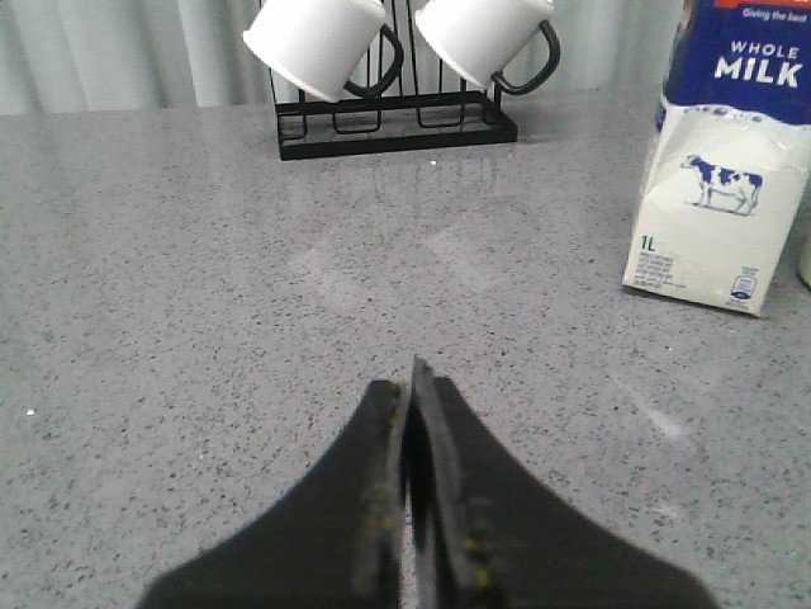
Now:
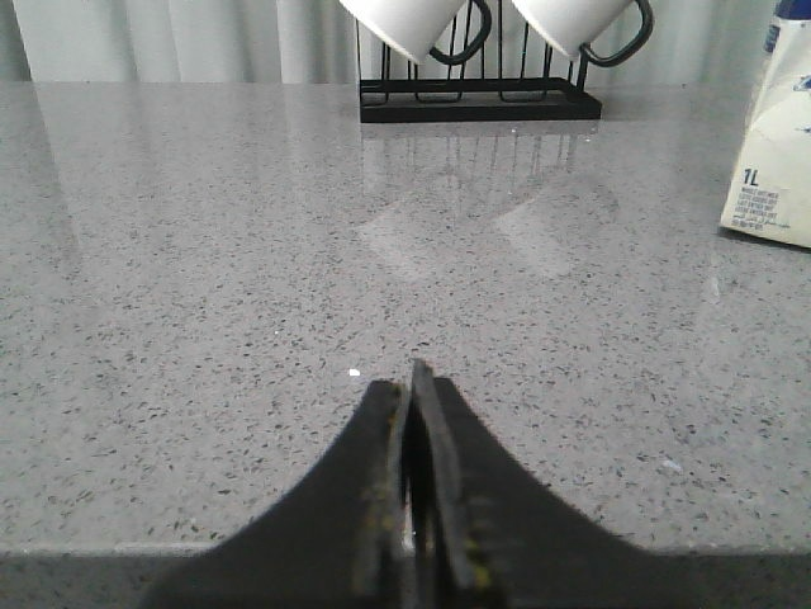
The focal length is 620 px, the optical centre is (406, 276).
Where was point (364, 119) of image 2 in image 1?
[283, 156]
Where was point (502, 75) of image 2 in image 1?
[419, 92]
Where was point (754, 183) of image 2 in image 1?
[651, 248]
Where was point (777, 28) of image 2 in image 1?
[664, 109]
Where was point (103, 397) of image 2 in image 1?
[28, 562]
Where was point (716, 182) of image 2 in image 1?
[623, 221]
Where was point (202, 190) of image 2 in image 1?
[116, 267]
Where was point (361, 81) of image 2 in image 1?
[278, 106]
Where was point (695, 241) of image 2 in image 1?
[600, 301]
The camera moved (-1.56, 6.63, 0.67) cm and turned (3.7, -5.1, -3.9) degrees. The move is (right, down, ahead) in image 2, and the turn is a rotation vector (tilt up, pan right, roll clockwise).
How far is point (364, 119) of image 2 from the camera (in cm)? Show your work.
Match in image 1: (283, 156)
Lens distortion: small
Corrected for the turn = (283, 156) rotated by (-3.7, 5.1, 3.9) degrees = (347, 192)
Shift in y = 192 - 119 = 73 px
Pixels from centre = 192 - 276 = -84 px
Depth = (focal length × move down - pixels from centre × move ahead) / shift = (620 × 6.63 - (-84) × 0.67) / 73 = (4110.6 - (-56.28)) / 73 = 4166.88 / 73 = 57.1 cm
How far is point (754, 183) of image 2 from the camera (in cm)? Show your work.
Match in image 1: (651, 248)
Lens distortion: small
Corrected for the turn = (651, 248) rotated by (-3.7, 5.1, 3.9) degrees = (717, 307)
Shift in y = 307 - 183 = 124 px
Pixels from centre = 307 - 276 = 31 px
Depth = (focal length × move down - pixels from centre × move ahead) / shift = (620 × 6.63 - 31 × 0.67) / 124 = (4110.6 - 20.77) / 124 = 4089.83 / 124 = 33.0 cm
